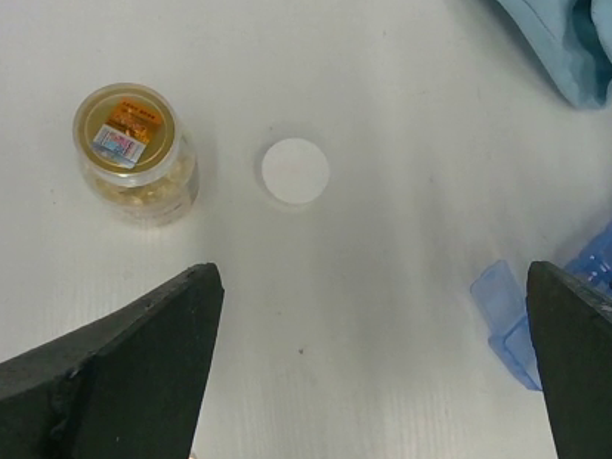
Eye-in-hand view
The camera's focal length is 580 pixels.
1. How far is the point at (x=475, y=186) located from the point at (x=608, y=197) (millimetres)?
Roughly 98 millimetres.
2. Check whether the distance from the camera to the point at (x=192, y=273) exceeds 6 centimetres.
yes
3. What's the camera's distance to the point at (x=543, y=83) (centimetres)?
Estimated at 37.3 centimetres.
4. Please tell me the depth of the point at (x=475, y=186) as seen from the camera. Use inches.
About 13.9 inches from the camera.
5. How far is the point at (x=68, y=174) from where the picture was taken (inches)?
Looks like 12.7 inches.
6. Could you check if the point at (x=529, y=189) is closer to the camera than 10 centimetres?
no
